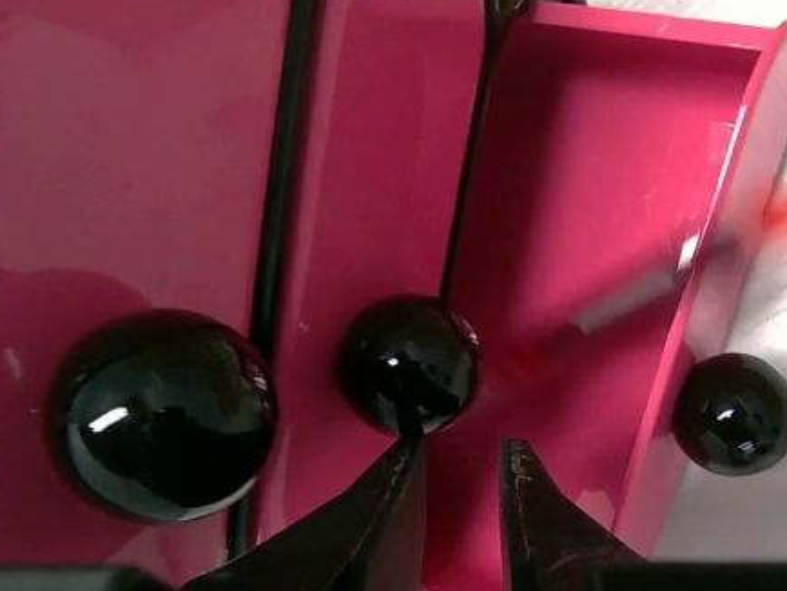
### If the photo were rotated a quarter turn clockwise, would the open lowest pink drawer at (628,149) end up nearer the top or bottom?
bottom

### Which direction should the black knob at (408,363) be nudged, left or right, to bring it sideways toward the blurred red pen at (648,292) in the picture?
right

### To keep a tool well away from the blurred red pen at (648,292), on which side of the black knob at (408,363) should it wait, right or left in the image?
left

